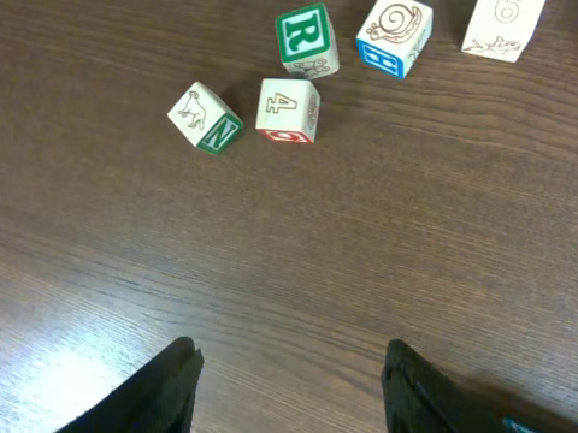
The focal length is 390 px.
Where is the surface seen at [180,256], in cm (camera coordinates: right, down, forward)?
(-7.7, 2.9, 27.7)

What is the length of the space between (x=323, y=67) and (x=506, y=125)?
113 mm

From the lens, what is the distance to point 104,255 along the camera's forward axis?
11.62 inches

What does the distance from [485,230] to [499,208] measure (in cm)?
1.4

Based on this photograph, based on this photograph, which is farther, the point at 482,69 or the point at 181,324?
the point at 181,324

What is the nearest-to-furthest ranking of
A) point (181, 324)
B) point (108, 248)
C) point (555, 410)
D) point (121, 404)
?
point (121, 404) < point (555, 410) < point (181, 324) < point (108, 248)

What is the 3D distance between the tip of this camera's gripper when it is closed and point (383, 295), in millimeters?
154

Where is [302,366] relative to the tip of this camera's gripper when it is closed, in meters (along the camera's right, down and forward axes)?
(0.009, 0.061, 0.154)

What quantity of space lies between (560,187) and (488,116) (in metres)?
0.055

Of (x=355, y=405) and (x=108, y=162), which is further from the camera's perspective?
(x=108, y=162)

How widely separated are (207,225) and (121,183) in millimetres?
80

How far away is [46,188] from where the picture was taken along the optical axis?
31.5 cm

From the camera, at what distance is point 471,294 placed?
0.223m

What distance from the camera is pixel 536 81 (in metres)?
0.219

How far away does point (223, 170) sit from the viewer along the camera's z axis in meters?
0.271

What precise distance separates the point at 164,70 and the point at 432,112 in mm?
193

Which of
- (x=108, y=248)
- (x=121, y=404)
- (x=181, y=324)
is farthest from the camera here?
(x=108, y=248)

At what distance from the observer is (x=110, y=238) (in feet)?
0.966

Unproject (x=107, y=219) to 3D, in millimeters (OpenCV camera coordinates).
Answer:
(-138, 2, 296)

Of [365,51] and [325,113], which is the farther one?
[325,113]

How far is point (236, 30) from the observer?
0.273m

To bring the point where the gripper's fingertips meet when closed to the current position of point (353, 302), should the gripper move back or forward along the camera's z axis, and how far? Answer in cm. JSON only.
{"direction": "forward", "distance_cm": 14.7}

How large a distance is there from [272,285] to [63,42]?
0.264 m

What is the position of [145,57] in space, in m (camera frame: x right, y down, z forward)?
(-0.109, -0.121, 0.294)

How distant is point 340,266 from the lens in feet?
0.804

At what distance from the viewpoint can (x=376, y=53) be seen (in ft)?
0.729

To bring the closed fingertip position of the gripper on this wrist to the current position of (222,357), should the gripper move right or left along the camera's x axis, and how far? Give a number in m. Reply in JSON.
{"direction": "left", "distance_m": 0.045}
